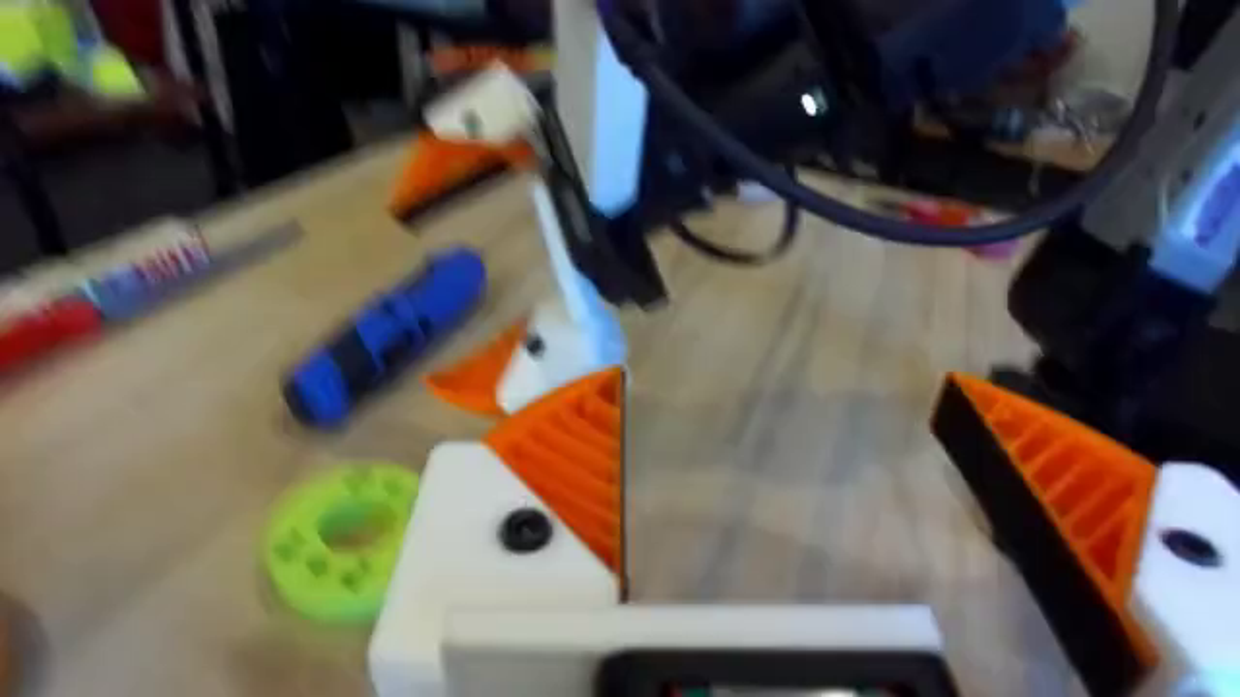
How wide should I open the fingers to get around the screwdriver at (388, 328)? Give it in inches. My estimate is 2 inches.
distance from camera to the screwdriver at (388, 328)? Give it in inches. About 19 inches from the camera.
